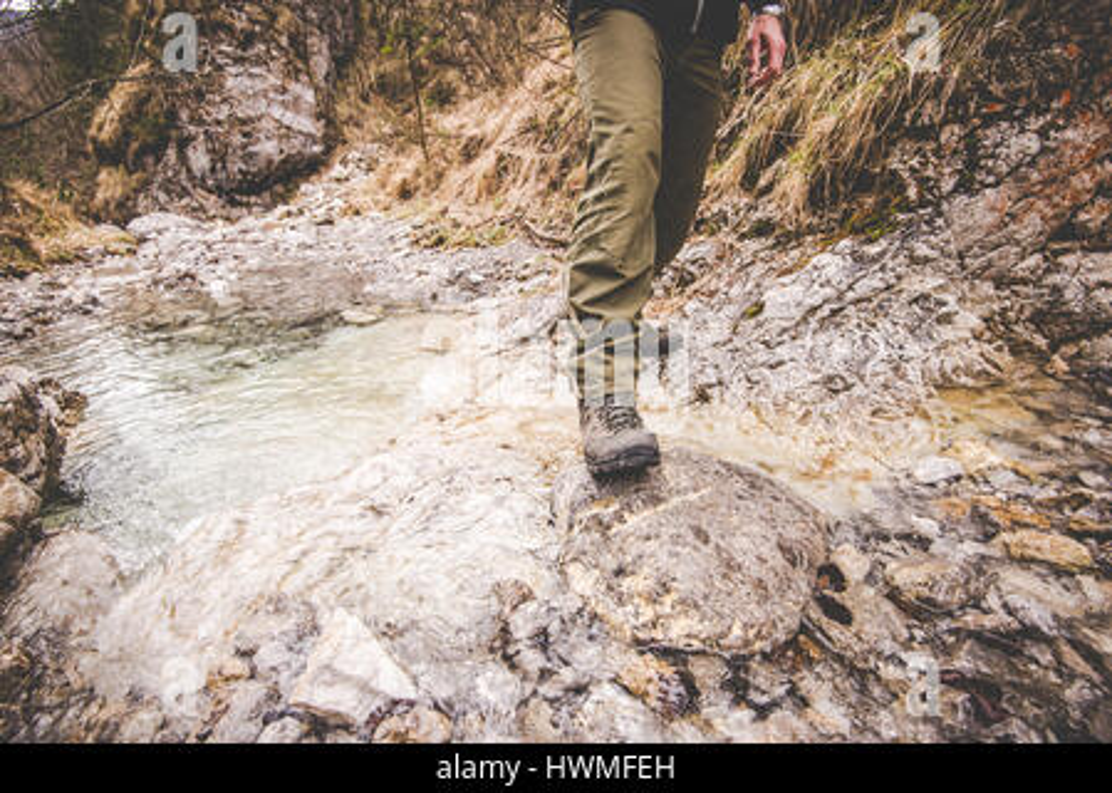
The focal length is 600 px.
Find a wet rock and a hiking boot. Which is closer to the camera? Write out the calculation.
Wet rock: at (692, 553), depth ~ 107.0 cm
Hiking boot: at (615, 439), depth ~ 120.3 cm
Compare the depths: 107.0 < 120.3
Closer: wet rock
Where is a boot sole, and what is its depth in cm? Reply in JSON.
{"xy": [625, 464], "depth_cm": 119.1}
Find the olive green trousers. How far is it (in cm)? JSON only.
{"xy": [632, 179], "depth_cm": 117.4}
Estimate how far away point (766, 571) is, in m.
1.042
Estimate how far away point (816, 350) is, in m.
1.681
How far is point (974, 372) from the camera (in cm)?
146.1
